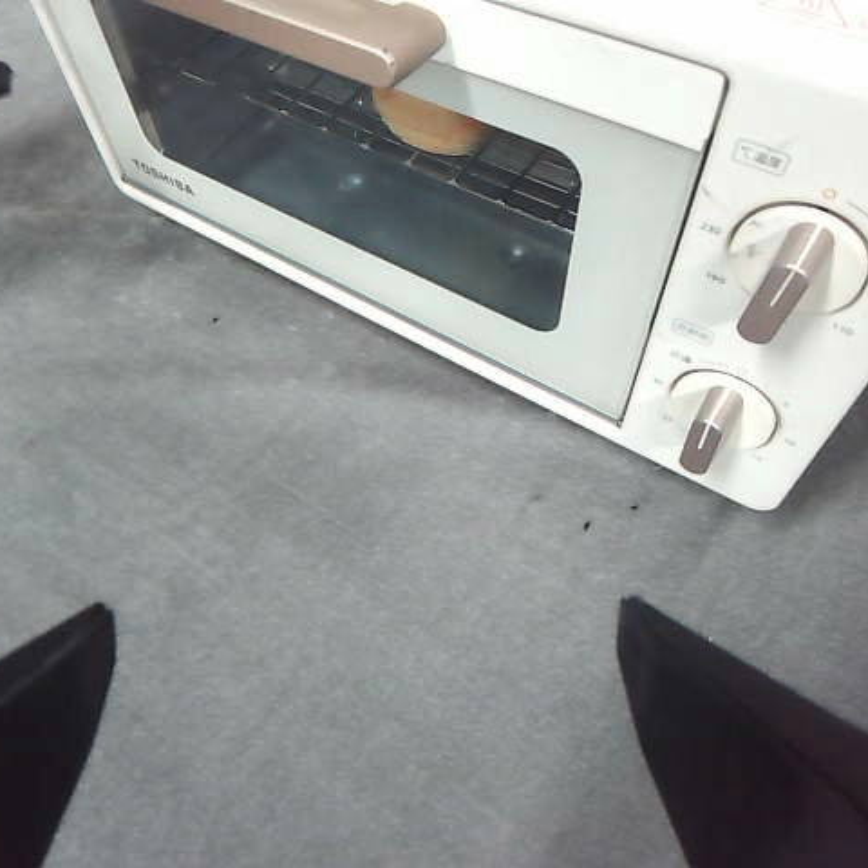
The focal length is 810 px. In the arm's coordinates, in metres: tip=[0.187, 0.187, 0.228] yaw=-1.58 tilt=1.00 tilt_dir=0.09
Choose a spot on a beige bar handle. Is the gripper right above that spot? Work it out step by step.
Beige bar handle: pixel (369, 40)
Going straight down, the gripper lands at: (452, 856)
Error right in the image ~ -0.003 m
Error up in the image ~ 0.176 m
Image right, in the arm's axes = (cos(yaw), sin(yaw)) = (cos(-1.58), sin(-1.58)) = (-0.009, -1.000)
Image up, in the arm's axes = (-sin(yaw), cos(yaw)) = (1.000, -0.009)
Move = error right * image right + error up * image up = -0.003 * (-0.009, -1.000) + 0.176 * (1.000, -0.009) = (0.176, 0.001) m
Goal = tip + move = (0.187, 0.187) + (0.176, 0.001) = (0.363, 0.188) m
Length of the move = sqrt(0.176**2 + 0.001**2) = 0.176 m
Lined up (within 0.02 m)? 0.176 >= 0.02, so no
